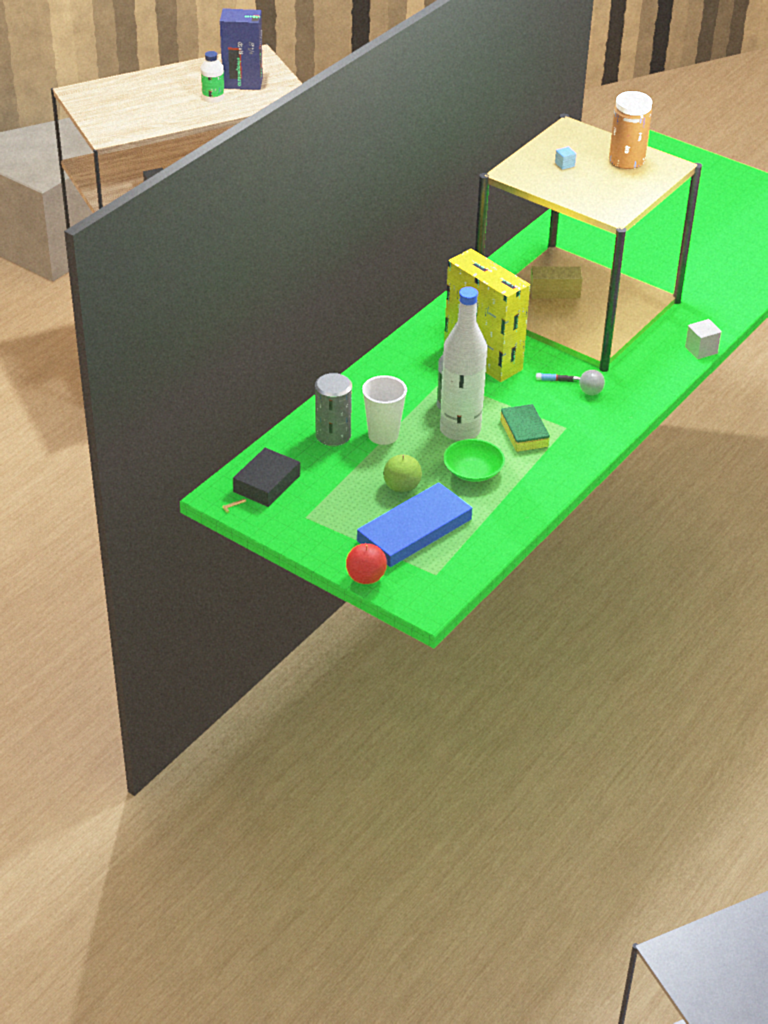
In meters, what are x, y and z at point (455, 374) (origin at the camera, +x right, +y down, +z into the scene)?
(0.127, -0.244, 3.247)

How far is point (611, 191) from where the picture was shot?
11.151ft

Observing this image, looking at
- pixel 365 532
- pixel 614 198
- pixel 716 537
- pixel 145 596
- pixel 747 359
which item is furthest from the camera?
pixel 747 359

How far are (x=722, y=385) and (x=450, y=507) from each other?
2042mm

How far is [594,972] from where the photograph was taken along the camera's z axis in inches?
141.39

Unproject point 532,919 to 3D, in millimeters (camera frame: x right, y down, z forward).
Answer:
(298, 818, 3682)

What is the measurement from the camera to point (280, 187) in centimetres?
339.4

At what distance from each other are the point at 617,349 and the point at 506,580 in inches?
39.87

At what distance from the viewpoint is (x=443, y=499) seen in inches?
125.16

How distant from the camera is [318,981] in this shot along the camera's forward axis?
3.563 m

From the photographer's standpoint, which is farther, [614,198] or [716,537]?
[716,537]

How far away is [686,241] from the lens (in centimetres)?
357.9

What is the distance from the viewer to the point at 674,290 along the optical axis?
3662 millimetres

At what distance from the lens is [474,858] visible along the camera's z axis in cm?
379.3

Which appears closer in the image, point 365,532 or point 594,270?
point 365,532

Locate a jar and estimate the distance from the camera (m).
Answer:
[630, 130], 3.398 m

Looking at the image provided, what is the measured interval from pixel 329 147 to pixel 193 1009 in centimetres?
166.4

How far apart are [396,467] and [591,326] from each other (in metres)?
0.623
